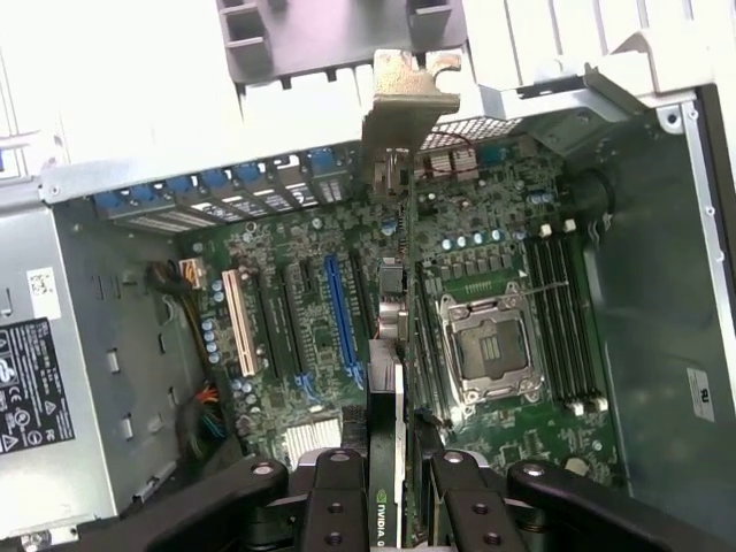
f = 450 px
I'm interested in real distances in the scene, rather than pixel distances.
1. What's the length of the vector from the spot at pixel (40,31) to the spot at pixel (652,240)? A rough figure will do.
506 mm.
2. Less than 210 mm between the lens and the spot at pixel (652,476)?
No.
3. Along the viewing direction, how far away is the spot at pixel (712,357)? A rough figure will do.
242 mm.
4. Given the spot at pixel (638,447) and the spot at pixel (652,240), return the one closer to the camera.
The spot at pixel (652,240).
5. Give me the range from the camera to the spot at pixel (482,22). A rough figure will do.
392 mm.
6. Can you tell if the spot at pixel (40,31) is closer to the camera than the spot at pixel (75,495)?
No.
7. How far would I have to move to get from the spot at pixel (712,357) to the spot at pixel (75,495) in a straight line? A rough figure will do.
343 mm.
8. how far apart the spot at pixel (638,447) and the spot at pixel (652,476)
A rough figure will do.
21 mm.
